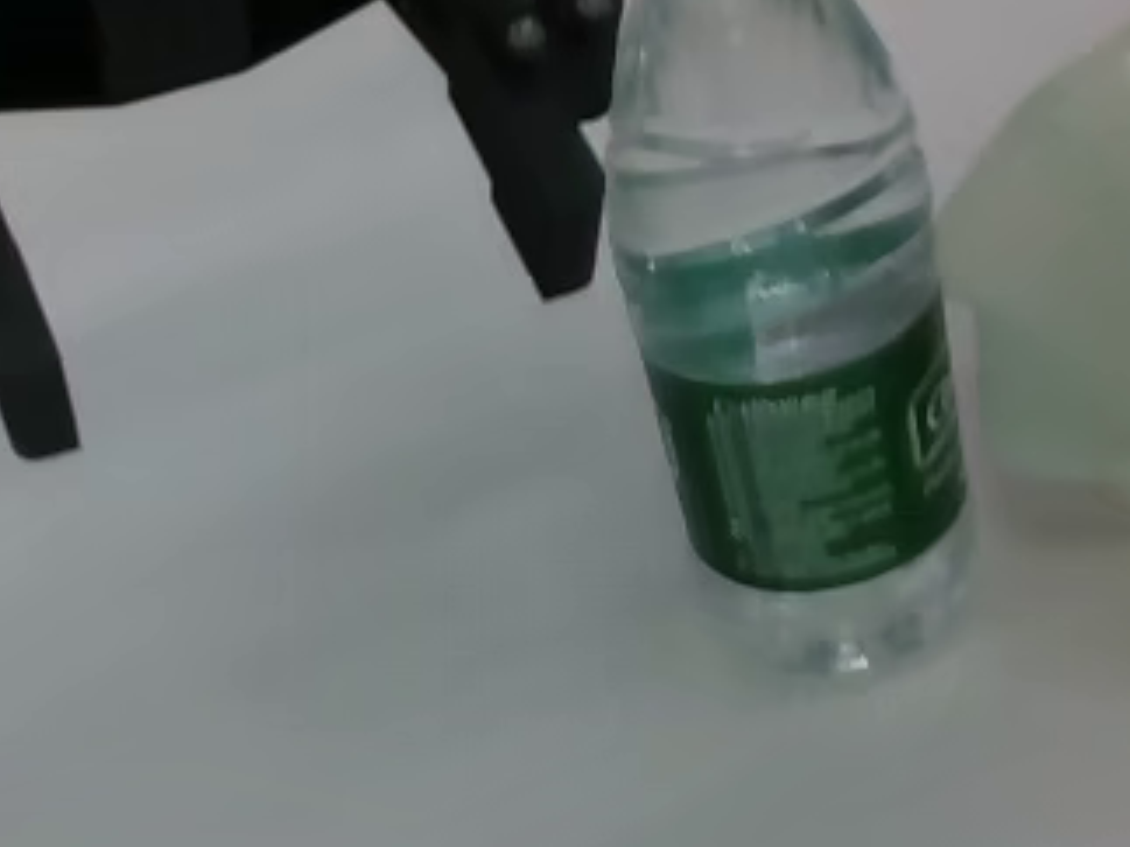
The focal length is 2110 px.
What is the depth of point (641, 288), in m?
0.405
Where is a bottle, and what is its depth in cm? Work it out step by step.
Pixel: (764, 162)
Endpoints: (618, 267), (930, 230)
Size in the image = sqrt((930 - 618)**2 + (267 - 230)**2) = 314 px
Actual size ~ 5.8 cm
Depth = focal length * actual size / size in the image = 2110 * 5.8 / 314 = 39.0 cm
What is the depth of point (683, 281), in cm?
39.5
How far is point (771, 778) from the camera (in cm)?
43.6
